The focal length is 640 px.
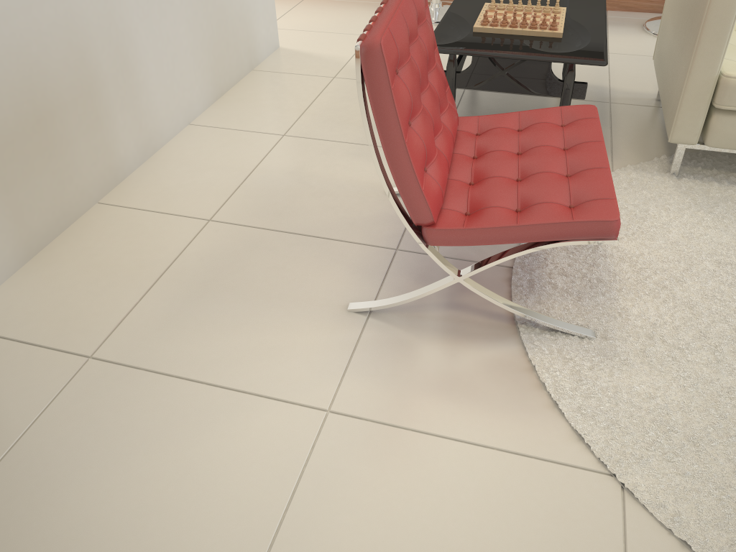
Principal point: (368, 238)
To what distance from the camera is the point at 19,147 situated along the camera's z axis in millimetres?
2017

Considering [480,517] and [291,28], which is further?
[291,28]

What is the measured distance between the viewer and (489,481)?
142 centimetres

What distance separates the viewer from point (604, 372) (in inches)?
65.5

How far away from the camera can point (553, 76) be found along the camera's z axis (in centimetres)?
247

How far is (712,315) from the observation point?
1833 mm

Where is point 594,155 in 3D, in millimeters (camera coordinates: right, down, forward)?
(646, -236, 1812)

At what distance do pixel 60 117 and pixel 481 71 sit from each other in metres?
1.57

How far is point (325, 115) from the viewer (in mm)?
3006

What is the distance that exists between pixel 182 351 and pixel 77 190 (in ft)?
2.94

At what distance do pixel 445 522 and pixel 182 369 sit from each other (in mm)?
802

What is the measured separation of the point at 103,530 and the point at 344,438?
21.8 inches

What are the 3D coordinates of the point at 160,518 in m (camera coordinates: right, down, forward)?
(-0.45, 0.60, 1.37)

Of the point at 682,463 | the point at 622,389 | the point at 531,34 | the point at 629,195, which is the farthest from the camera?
the point at 531,34

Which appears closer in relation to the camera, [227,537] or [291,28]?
[227,537]

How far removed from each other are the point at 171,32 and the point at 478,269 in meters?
1.80

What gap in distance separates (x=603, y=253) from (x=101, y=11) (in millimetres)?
1943

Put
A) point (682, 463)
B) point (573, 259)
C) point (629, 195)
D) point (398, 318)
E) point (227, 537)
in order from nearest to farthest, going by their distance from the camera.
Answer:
point (227, 537), point (682, 463), point (398, 318), point (573, 259), point (629, 195)

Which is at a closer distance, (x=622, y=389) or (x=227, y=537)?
(x=227, y=537)

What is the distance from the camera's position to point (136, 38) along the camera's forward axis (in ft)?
8.19

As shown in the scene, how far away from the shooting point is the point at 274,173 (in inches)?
101

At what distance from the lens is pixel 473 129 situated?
2141mm

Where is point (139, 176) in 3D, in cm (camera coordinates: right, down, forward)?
(-93, -25, 257)
